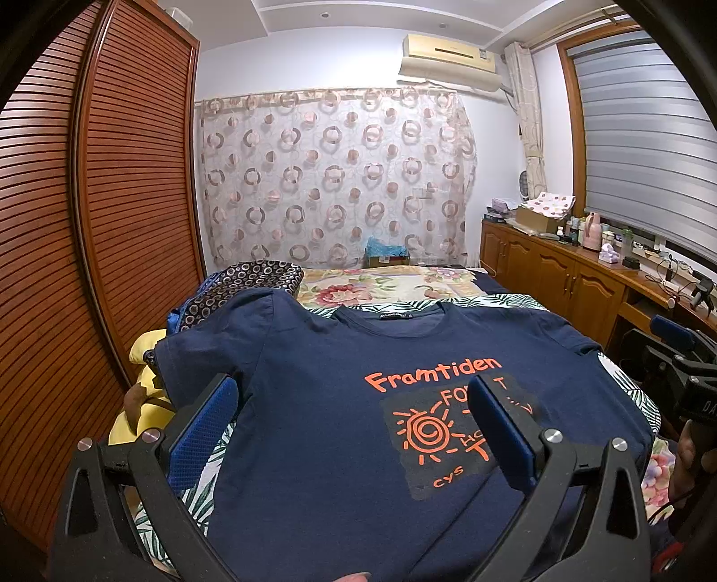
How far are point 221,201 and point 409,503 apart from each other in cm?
227.6

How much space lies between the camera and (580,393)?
0.265 metres

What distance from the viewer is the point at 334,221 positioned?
208.0 cm

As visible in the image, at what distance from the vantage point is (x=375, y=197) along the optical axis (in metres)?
2.025

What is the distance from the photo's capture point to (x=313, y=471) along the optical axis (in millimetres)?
221

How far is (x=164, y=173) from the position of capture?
2.748ft

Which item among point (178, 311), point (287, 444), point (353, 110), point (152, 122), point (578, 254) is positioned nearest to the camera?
point (287, 444)

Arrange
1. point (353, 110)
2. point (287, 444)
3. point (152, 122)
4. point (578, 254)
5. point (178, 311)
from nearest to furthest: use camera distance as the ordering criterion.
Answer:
point (287, 444) < point (178, 311) < point (152, 122) < point (578, 254) < point (353, 110)

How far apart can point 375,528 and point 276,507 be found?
0.085 meters

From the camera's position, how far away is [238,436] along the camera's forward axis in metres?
0.240

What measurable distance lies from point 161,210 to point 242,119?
52.71 inches

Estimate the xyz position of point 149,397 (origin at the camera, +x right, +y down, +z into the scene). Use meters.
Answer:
(-0.354, 0.166, 0.373)

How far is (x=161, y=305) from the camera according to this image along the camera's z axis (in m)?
0.887

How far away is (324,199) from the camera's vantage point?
2008 millimetres

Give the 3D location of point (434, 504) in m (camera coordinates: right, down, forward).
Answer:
(0.069, 0.169, 0.181)

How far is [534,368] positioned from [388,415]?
22.6 cm

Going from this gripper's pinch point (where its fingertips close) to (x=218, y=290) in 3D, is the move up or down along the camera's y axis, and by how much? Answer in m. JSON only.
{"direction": "up", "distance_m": 0.056}

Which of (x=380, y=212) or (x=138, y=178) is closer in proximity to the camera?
(x=138, y=178)

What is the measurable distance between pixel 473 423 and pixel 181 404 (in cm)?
32.8

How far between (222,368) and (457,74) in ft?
7.843

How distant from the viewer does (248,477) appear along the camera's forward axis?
0.207m

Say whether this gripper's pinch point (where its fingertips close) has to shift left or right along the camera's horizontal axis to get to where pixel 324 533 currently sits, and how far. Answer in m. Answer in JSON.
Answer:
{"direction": "left", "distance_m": 0.022}

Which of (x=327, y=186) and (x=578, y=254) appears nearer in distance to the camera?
(x=578, y=254)

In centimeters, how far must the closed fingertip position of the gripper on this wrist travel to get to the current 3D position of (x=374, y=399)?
19.6

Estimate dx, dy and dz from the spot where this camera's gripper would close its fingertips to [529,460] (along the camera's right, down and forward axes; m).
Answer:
(0.050, 0.010, -0.074)

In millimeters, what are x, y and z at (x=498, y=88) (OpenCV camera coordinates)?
(1215, -1782, 1545)

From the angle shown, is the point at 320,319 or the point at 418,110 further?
the point at 418,110
